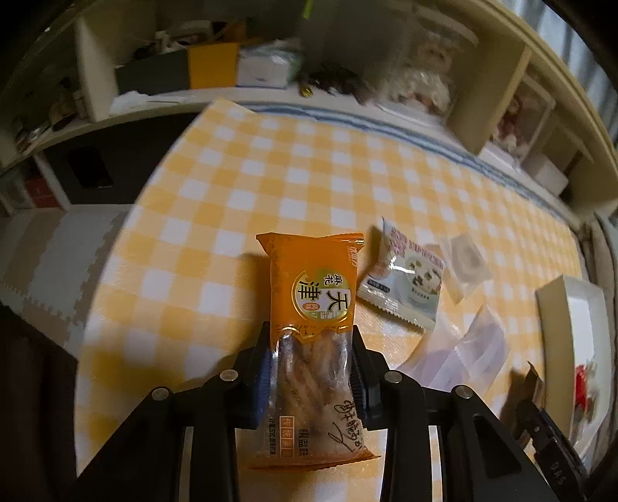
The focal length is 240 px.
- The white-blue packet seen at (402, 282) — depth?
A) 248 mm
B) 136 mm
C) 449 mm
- B
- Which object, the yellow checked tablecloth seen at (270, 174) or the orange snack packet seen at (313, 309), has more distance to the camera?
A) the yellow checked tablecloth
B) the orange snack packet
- A
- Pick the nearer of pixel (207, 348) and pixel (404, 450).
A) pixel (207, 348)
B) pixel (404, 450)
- B
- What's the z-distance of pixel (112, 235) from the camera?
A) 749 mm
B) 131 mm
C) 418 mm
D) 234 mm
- C
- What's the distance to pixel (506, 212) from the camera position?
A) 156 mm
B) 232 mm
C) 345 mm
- B
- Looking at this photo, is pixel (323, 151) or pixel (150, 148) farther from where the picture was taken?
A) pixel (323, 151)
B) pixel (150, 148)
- B
